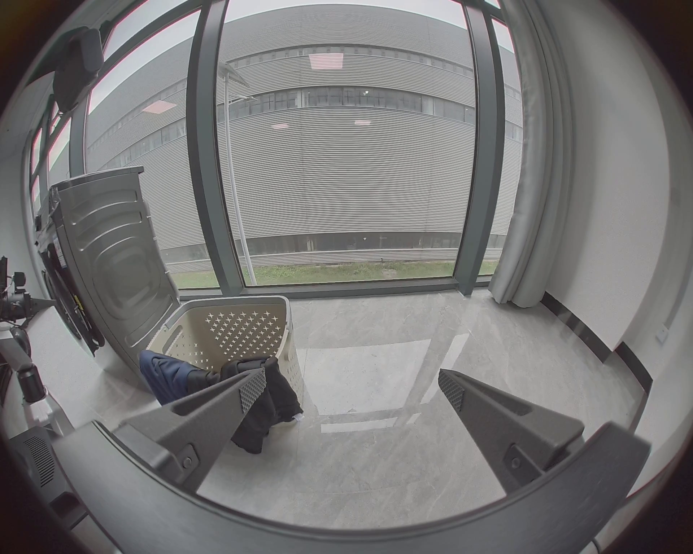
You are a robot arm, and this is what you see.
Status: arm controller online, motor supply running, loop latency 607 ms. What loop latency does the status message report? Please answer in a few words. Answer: 607 ms
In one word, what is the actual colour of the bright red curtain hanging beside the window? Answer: Grey
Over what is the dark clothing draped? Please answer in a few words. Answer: The edge of a laundry basket
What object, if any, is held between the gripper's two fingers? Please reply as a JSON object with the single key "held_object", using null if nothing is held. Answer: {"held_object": null}
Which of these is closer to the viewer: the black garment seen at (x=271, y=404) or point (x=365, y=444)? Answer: The black garment seen at (x=271, y=404).
